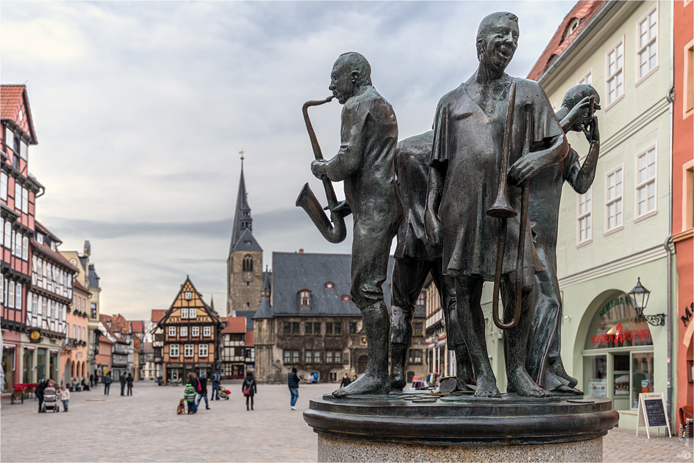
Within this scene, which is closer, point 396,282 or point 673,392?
point 396,282

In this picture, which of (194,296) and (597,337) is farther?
(194,296)

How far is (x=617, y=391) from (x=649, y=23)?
27.0 ft

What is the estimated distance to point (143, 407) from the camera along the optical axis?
2734cm

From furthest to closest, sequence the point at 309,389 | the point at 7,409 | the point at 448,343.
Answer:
the point at 309,389 > the point at 7,409 > the point at 448,343

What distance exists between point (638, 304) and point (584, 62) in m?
7.25

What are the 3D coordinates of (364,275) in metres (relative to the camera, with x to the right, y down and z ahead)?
(0.10, 0.25, 4.24)

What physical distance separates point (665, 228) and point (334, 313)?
5842 cm

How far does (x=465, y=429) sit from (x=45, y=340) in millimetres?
42314

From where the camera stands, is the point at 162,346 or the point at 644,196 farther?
the point at 162,346

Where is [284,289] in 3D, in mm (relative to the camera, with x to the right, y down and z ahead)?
(-5980, 5546, 73688)

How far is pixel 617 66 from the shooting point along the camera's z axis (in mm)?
17906

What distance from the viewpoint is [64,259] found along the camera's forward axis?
47375 mm

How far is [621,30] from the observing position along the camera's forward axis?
17.6 metres

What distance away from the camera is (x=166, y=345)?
75.3 m

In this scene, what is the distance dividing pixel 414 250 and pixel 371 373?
0.87 m

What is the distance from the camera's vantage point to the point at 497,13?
3928mm

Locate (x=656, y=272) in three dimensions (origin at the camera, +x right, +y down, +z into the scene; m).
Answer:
(6.31, 0.84, 15.62)

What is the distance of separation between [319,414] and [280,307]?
69061 mm

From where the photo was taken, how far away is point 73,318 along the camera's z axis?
5297 centimetres

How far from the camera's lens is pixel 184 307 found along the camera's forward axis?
76750 mm

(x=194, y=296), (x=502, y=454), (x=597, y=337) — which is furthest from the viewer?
(x=194, y=296)

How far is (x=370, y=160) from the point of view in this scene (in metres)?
4.29
